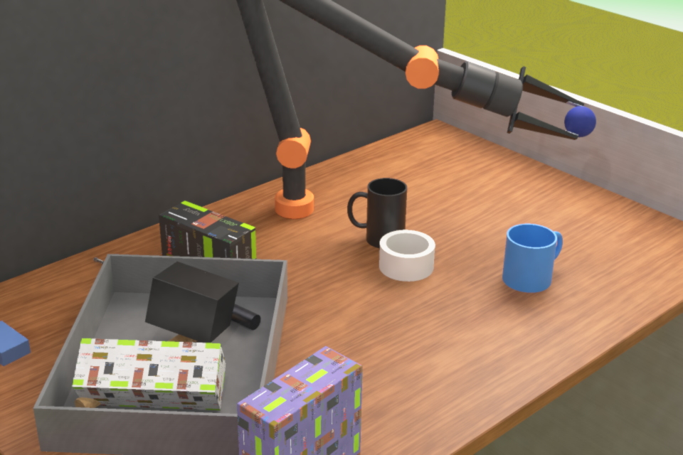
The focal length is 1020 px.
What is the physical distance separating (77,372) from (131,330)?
0.217 meters

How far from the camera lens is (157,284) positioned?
4.987ft

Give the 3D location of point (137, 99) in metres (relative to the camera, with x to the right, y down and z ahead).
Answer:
(-0.364, -0.229, 1.820)

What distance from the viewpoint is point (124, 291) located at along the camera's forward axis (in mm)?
1730

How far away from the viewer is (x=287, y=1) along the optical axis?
5.789 feet

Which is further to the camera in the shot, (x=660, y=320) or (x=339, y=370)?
(x=660, y=320)

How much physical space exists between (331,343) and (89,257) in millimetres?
509

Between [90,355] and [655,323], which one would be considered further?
[655,323]

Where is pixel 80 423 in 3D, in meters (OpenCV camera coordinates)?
(-0.348, 0.262, 1.361)

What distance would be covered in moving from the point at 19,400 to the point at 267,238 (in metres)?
0.581

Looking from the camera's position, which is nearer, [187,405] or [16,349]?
[187,405]

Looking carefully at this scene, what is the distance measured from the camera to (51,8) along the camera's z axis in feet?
5.385

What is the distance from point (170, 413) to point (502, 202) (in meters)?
0.932

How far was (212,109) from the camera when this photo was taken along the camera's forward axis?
6.381 ft

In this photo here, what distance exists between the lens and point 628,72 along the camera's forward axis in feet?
17.422

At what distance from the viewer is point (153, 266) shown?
5.582 feet

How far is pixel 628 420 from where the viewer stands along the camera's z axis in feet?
7.398

